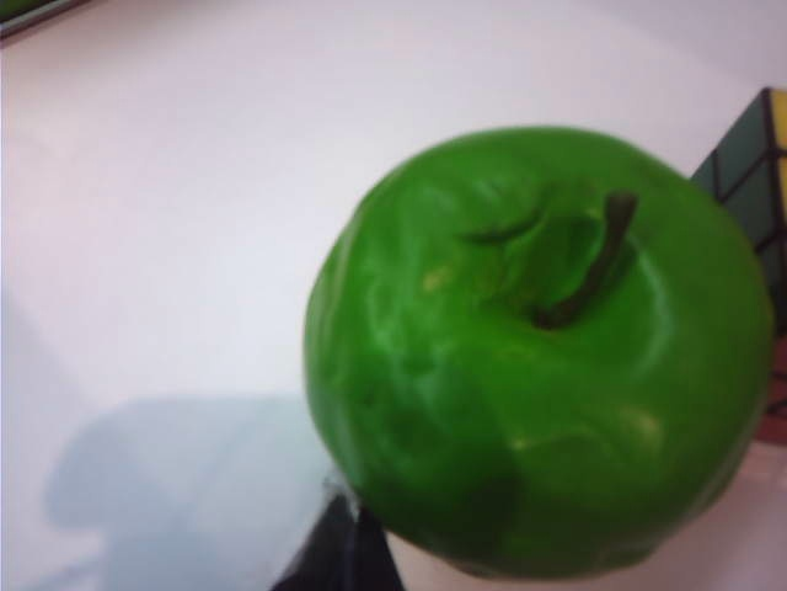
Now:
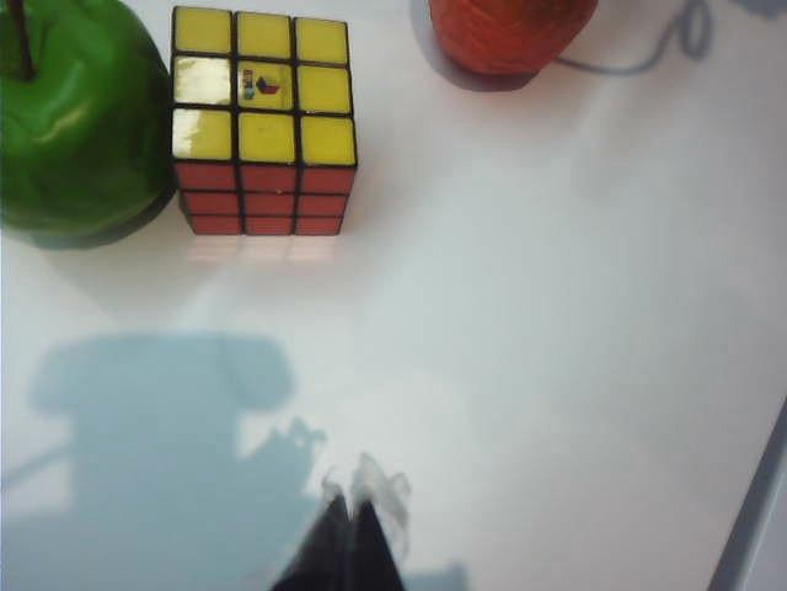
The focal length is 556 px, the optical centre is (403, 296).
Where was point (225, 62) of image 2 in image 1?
out of view
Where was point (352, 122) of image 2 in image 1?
out of view
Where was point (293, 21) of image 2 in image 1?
out of view
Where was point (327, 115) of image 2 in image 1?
out of view
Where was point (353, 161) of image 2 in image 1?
out of view
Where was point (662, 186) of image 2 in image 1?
out of view
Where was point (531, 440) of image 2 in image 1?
out of view
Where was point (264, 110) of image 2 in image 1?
out of view
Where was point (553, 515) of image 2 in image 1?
out of view
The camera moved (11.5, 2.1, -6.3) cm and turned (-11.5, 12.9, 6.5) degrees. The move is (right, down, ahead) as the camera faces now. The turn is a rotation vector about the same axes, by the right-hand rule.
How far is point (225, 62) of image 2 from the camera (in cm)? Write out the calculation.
Match in image 1: out of view, so can't triangulate
Estimated depth ≈ 17.8 cm
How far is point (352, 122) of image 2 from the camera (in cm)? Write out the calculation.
Match in image 1: out of view, so can't triangulate
Estimated depth ≈ 18.3 cm
